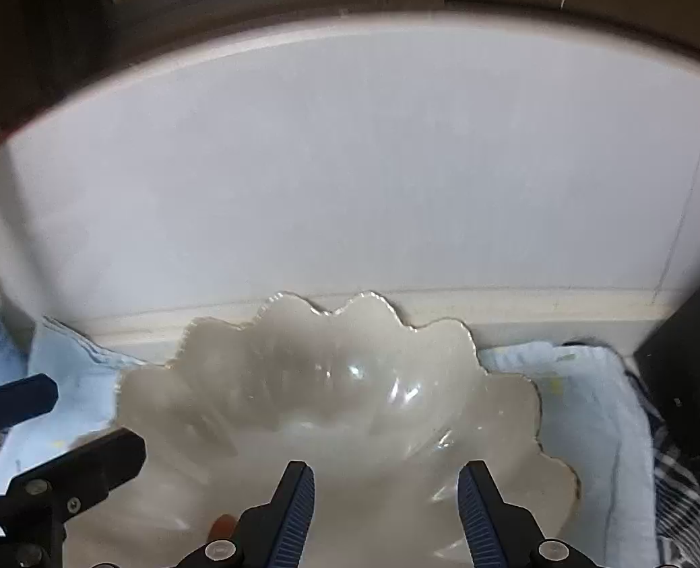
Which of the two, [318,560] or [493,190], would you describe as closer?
[318,560]

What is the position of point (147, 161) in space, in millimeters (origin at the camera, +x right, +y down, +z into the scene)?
(-132, -85, 243)

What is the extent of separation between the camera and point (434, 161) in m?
0.239

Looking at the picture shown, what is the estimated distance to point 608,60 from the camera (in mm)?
183

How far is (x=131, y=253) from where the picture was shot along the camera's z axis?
286 mm

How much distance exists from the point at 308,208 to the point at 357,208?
31 mm

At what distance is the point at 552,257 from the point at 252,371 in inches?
8.90

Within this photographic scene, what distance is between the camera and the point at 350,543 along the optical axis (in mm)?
200

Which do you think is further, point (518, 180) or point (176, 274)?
point (176, 274)

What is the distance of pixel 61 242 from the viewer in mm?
279

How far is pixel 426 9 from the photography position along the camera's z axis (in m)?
0.233

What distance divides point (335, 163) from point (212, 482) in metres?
0.215

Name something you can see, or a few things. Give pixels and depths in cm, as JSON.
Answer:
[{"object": "checked towel", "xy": [690, 521], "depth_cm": 16.2}]

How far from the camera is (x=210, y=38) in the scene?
26.0 centimetres

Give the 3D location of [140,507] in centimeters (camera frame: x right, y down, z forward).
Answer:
(-13.7, 13.3, 21.1)

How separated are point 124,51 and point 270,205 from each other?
24.6 cm

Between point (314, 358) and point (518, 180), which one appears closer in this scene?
point (518, 180)

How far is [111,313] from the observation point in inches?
12.75
